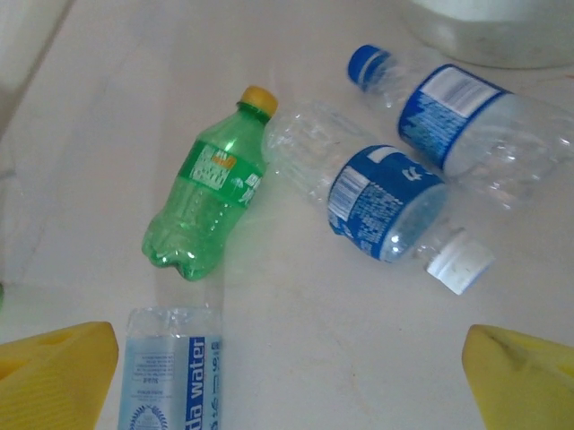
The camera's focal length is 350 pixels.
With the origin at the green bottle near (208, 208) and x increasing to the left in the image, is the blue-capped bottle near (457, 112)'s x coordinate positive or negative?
negative
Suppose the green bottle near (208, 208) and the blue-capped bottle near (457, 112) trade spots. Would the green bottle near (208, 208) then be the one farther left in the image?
no
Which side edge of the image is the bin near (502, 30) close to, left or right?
right
